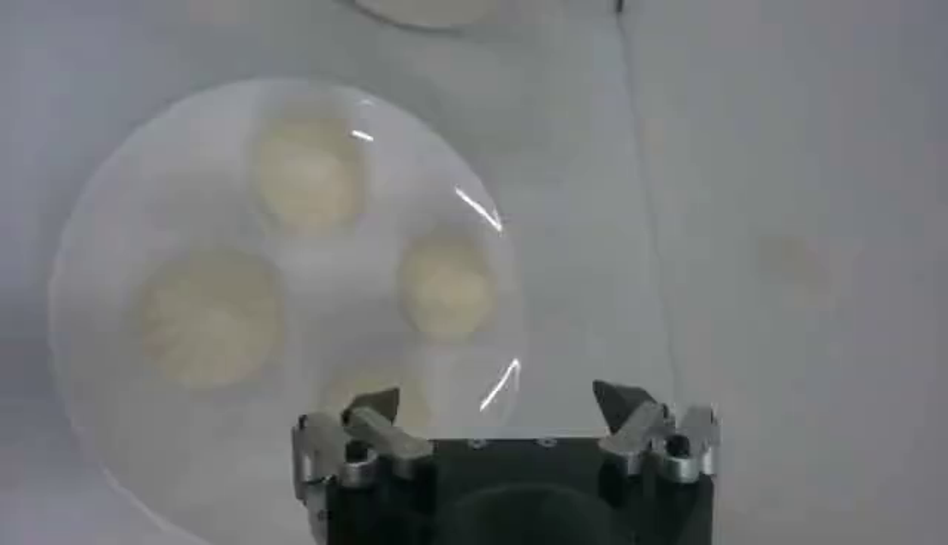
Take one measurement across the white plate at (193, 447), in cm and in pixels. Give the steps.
True size ≈ 30.4 cm
Edges: (74, 423), (479, 182)
Apparent size = √((479 - 74)² + (423 - 182)²) = 471 px
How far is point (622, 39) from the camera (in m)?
0.626
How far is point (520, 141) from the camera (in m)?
0.484
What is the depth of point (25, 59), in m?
0.269
